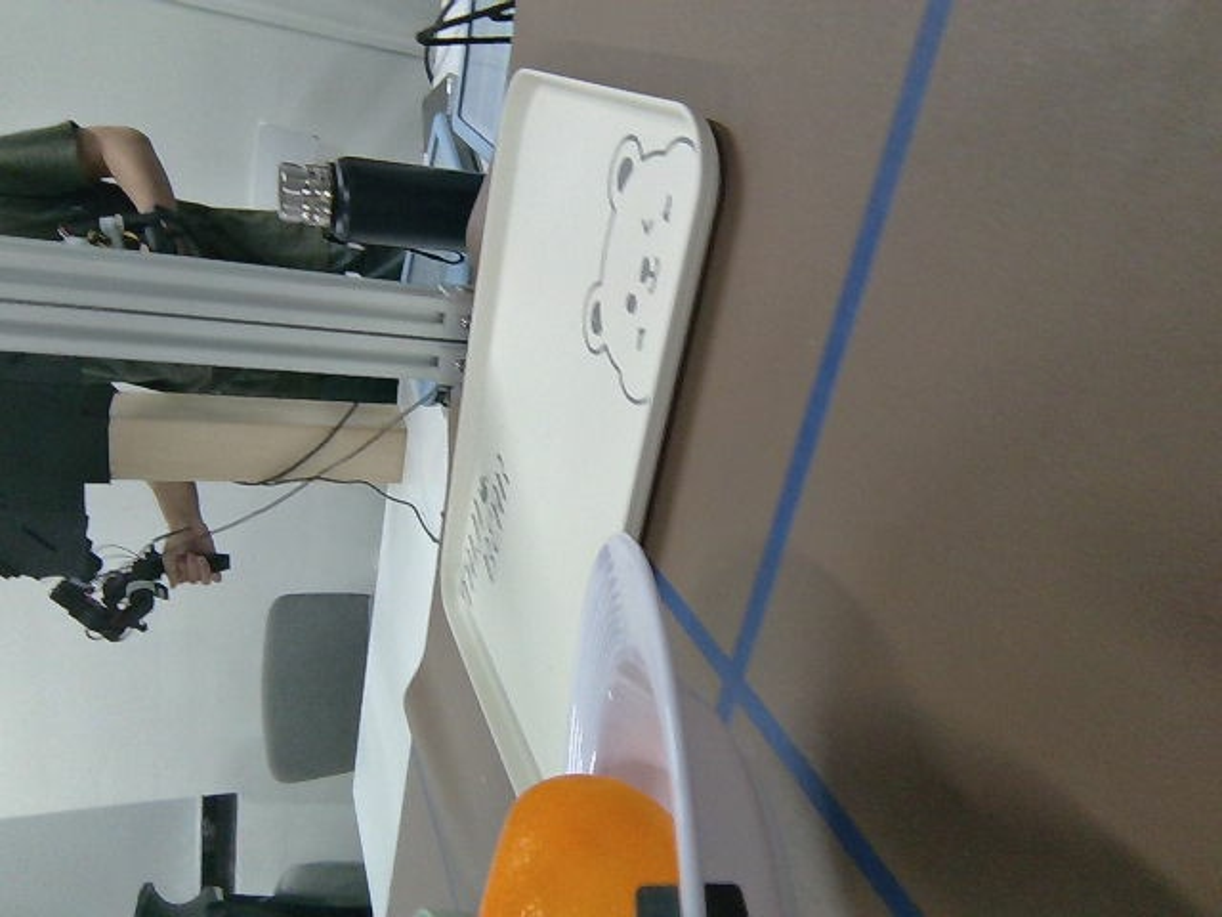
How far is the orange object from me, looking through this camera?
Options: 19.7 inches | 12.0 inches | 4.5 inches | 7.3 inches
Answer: 7.3 inches
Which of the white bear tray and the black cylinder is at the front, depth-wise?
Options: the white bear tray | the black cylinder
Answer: the white bear tray
